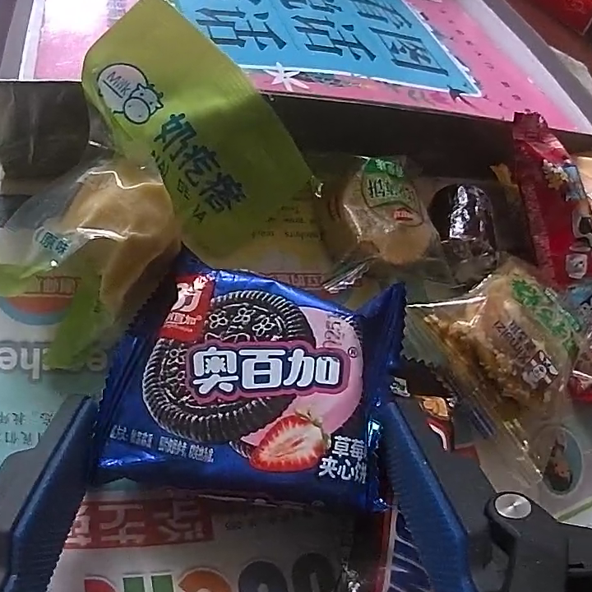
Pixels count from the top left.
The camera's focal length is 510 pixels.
Q: With the camera turning leftward, would whatever is at the centre of the current view leave the shot earlier or later than the grey shallow box at pixel (39, 126)?
A: earlier
Q: Would the right arm have the shorter reach to the green packet at pixel (175, 104), if arms stood at the photo's left and right edges?
A: no
